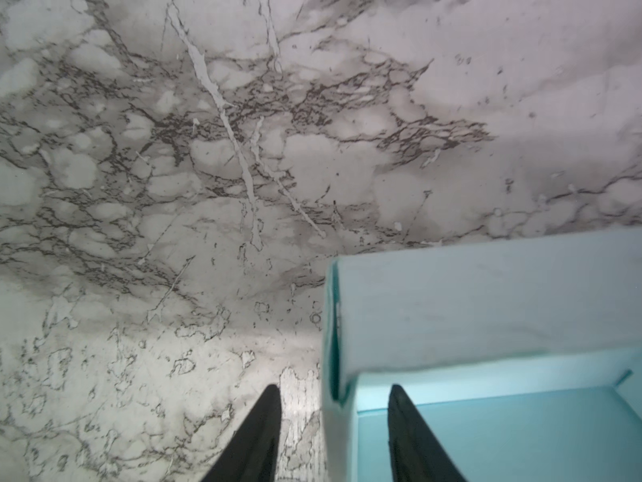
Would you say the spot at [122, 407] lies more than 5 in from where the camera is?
Yes.
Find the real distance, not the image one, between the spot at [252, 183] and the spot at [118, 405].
6 in.
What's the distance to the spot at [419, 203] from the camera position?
6 in.
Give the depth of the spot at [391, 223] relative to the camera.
6 in.
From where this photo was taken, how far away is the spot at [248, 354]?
6 in.
